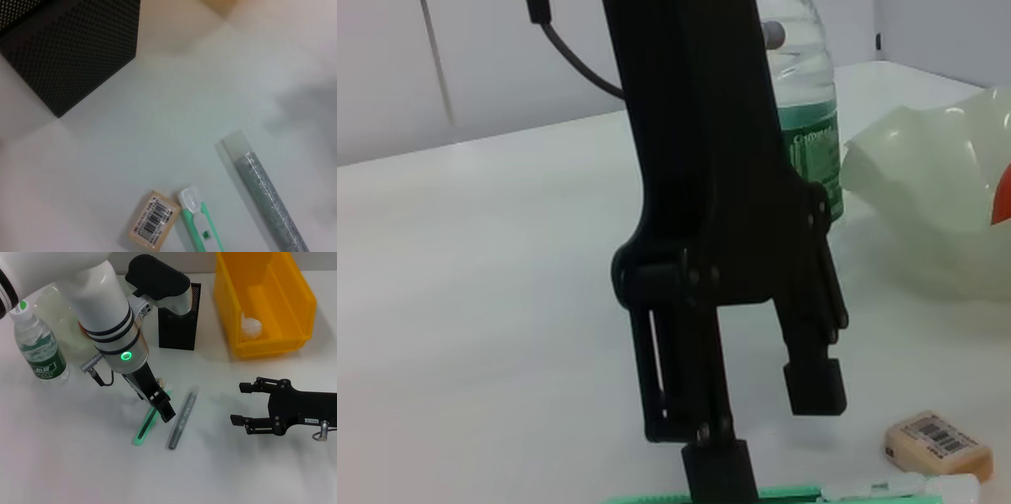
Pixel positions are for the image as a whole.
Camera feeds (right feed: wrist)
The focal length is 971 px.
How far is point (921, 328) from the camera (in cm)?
44.0
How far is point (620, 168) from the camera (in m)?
0.710
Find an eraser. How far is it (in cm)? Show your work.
Location: (938, 444)
Edges: (884, 436), (993, 452)
Span in the image = √((993 - 884)² + (452 - 436)²) = 110 px
Real span ≈ 3.7 cm
Distance = focal length · real span / span in the image = 971 · 3.7 / 110 = 32.7 cm
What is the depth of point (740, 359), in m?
0.432
